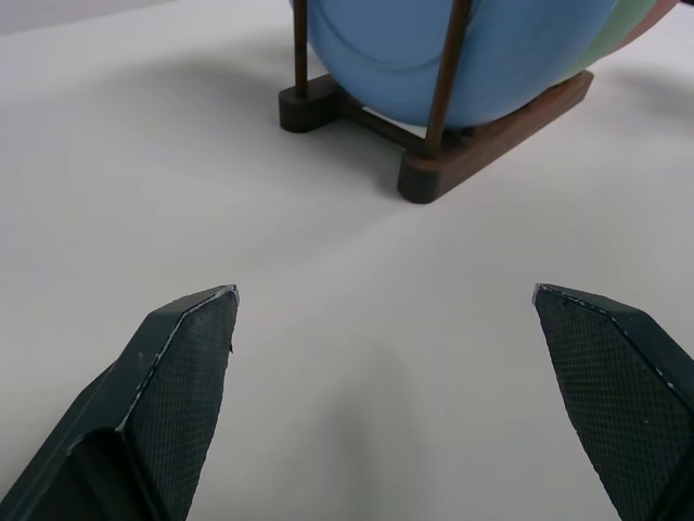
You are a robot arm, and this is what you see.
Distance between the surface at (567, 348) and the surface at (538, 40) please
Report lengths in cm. 13.3 centimeters.
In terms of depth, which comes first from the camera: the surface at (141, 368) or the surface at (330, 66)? The surface at (141, 368).
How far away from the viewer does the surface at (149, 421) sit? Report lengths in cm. 6.0 centimeters.
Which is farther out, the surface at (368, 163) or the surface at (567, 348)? The surface at (368, 163).
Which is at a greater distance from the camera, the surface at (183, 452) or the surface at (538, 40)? The surface at (538, 40).
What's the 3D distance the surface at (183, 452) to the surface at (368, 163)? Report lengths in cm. 20.1 centimeters.
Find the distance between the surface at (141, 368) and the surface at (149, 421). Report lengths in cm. 0.8 centimeters.
